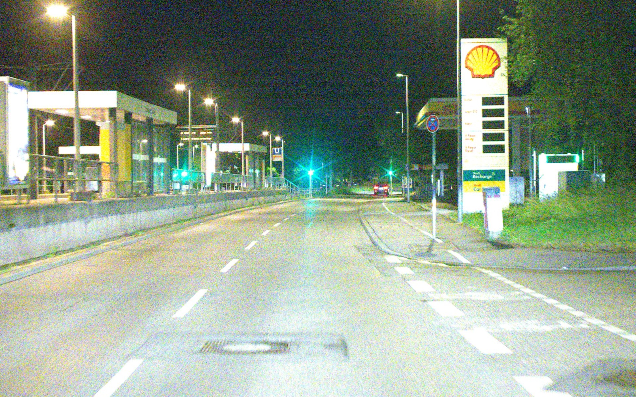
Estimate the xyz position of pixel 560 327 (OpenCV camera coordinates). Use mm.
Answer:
(2495, 1349, 11562)

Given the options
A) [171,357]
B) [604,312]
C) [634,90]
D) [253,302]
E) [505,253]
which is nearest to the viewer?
[171,357]

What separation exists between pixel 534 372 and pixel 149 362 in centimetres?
309

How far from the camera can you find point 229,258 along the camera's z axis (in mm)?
21329

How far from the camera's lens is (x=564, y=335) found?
10.9 meters

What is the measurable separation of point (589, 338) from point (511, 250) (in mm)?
12206

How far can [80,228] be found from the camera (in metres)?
22.9

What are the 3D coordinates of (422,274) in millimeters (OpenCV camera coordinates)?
(1705, 1280, 18186)

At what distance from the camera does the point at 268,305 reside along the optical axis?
44.3 feet

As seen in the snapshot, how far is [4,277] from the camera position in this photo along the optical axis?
1569 cm

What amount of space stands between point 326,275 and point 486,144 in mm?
21681

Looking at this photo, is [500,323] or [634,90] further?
[634,90]

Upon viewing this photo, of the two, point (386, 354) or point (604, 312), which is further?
point (604, 312)

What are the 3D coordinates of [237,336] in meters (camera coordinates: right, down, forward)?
(-0.75, 1.35, 10.91)

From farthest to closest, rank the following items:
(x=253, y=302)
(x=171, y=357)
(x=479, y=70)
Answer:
(x=479, y=70) → (x=253, y=302) → (x=171, y=357)

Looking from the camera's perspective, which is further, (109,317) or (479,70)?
(479,70)

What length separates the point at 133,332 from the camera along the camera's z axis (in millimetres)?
10947

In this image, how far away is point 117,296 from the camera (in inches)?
558

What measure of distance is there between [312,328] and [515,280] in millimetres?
6245

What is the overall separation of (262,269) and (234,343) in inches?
328

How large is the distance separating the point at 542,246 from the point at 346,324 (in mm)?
12005

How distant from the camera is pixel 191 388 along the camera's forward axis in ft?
26.6

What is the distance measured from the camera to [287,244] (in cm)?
2587
